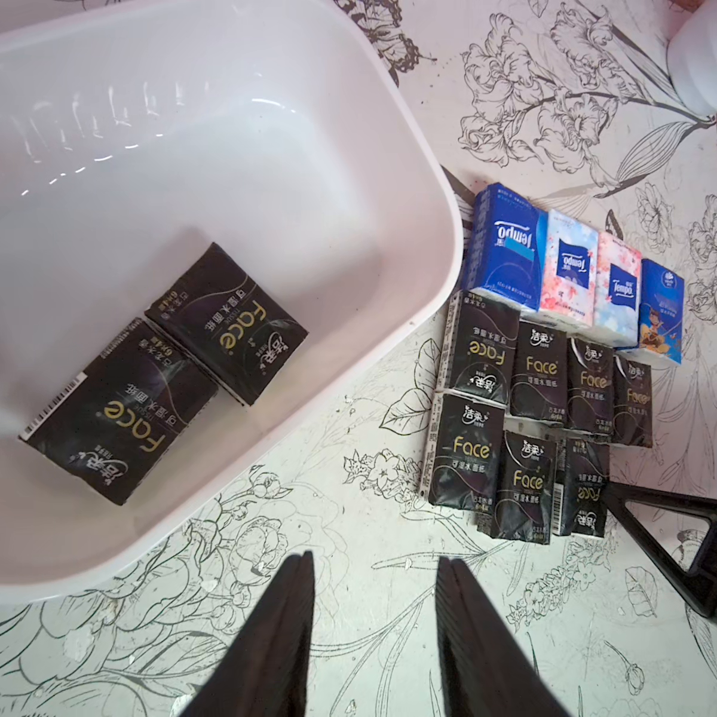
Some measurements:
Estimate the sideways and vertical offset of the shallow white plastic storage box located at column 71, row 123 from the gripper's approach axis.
13.3 cm left and 9.2 cm up.
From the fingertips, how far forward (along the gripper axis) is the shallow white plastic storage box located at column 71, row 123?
13.6 cm.
